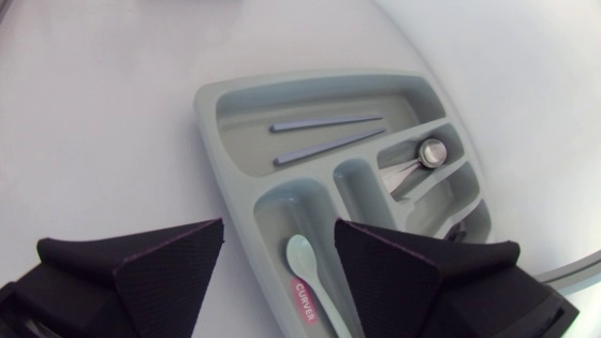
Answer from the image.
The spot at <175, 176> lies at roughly 0.165 m from the camera.
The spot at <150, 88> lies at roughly 0.177 m from the camera.
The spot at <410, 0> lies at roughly 0.524 m from the camera.
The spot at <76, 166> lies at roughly 0.124 m from the camera.
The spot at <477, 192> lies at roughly 0.302 m from the camera.
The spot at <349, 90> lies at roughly 0.272 m from the camera.
